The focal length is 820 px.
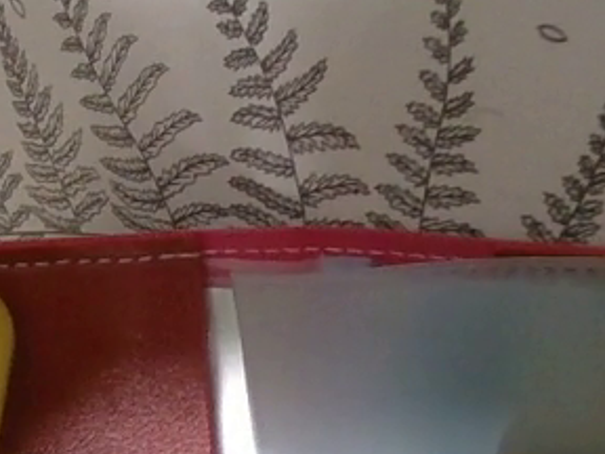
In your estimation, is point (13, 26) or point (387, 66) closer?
point (387, 66)

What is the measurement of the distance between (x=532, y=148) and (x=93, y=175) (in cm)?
7.8

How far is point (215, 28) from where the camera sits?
4.61 inches

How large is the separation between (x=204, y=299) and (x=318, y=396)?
0.02 metres

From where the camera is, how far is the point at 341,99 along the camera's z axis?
0.11 m

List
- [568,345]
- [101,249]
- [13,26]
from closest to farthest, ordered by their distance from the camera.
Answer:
[568,345] → [101,249] → [13,26]

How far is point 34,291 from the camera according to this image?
0.12 meters

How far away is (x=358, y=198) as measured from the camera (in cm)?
10.9

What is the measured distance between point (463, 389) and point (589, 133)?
33 mm

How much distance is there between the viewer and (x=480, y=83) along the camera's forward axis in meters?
0.10

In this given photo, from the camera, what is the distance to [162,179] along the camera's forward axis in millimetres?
130

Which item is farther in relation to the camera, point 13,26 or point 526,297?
point 13,26

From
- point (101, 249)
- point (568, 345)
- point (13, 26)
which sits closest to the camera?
point (568, 345)

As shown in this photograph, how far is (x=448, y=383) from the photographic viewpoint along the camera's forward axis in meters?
0.10

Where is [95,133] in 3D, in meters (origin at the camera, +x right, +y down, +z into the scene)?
(-0.035, -0.016, 0.138)

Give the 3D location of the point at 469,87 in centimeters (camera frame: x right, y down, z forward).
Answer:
(1.9, -1.6, 9.6)

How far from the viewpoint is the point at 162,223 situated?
0.434 feet

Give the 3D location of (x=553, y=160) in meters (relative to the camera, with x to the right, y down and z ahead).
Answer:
(0.028, -0.007, 0.092)

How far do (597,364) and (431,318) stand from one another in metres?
0.02

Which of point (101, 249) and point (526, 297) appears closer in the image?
point (526, 297)

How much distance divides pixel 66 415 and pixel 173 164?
0.04 meters

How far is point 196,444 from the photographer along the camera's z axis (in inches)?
4.76

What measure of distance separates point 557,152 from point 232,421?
58 mm
